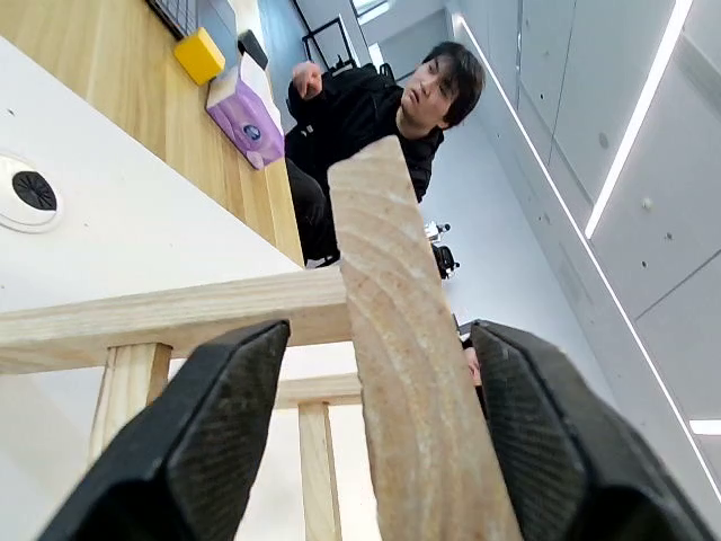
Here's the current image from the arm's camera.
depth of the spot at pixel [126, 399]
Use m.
The depth is 0.116 metres.
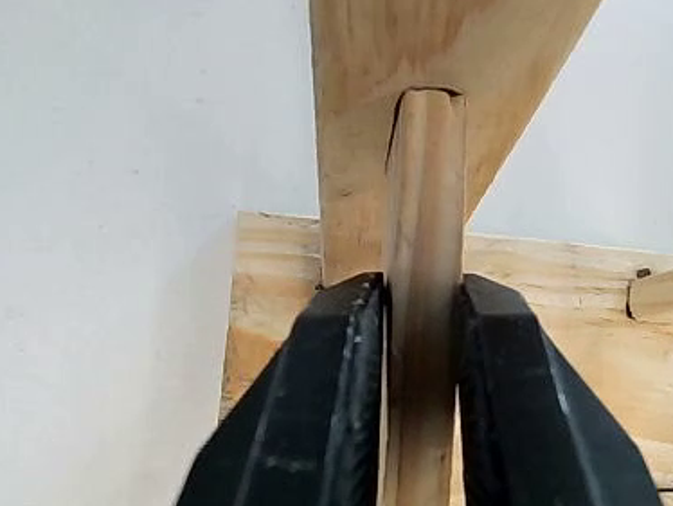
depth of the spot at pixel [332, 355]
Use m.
The depth is 0.071 metres.
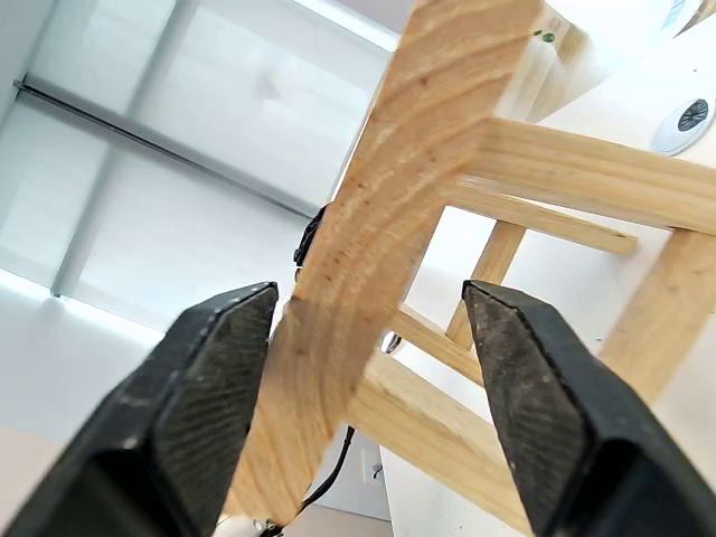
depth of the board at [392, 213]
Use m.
The depth is 0.095 metres.
